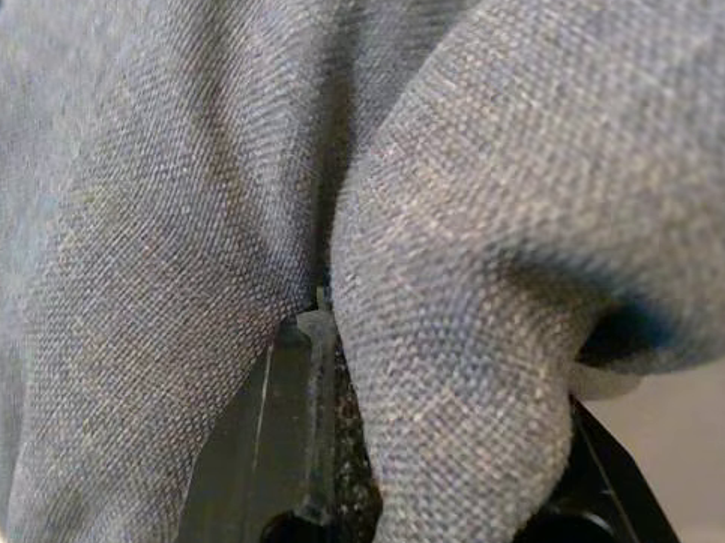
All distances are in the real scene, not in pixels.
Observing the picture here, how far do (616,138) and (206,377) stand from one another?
6.5cm

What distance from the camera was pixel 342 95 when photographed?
0.083 meters

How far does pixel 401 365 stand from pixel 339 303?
1.4 cm

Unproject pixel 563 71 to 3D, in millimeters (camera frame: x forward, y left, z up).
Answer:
(58, -19, 19)

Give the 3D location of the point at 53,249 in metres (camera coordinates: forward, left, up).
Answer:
(0.093, 0.048, 0.003)

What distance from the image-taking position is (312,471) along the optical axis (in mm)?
61

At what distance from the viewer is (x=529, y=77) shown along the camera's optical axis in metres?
0.059

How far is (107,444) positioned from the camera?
0.092 meters

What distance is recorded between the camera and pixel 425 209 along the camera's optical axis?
6.1 centimetres

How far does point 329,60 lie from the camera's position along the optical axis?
0.262 feet

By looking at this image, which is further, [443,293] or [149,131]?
[149,131]

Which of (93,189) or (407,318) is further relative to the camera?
(93,189)

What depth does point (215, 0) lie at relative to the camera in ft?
0.274

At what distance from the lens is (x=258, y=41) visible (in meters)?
0.082

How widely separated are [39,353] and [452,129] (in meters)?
0.073

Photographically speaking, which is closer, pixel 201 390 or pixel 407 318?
pixel 407 318

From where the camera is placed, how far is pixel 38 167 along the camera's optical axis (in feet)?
0.331

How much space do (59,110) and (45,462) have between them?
58mm

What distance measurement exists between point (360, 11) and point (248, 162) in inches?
1.02

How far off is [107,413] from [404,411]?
0.054m

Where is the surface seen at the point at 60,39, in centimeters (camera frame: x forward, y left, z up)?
(10.4, 5.3, 4.1)
